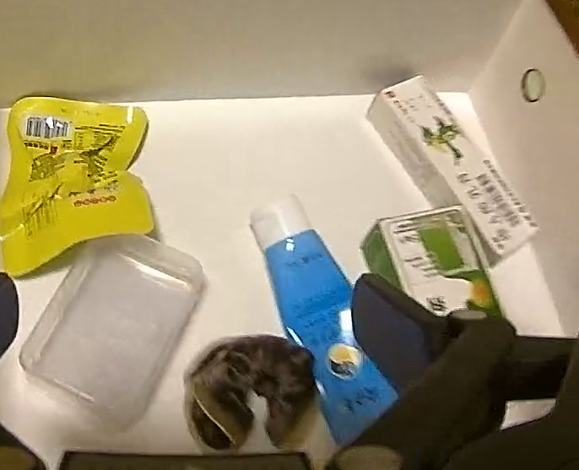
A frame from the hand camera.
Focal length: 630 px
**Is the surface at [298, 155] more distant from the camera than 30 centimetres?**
Yep

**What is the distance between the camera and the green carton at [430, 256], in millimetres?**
326 millimetres

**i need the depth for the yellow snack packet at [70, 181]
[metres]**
0.304 metres

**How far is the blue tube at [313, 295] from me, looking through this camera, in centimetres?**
31.5 centimetres

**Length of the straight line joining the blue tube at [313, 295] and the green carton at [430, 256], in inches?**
2.6 inches

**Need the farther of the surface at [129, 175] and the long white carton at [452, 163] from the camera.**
The long white carton at [452, 163]

